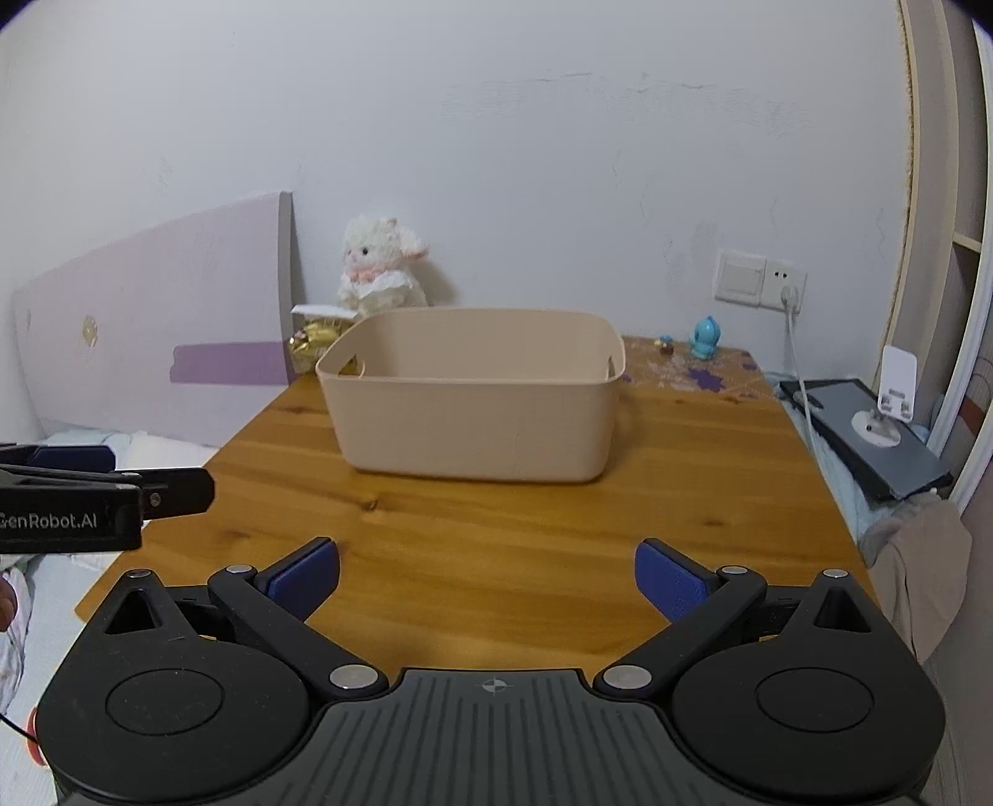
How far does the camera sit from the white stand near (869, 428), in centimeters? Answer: Estimated at 57.0cm.
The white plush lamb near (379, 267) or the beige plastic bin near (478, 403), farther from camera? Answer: the white plush lamb
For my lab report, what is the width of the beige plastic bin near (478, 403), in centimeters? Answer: Somewhere near 27.3cm.
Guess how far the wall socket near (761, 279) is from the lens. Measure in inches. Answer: Estimated at 26.8in.
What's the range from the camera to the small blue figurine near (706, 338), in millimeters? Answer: 689mm.
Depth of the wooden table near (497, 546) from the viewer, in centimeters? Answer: Estimated at 39.2cm.
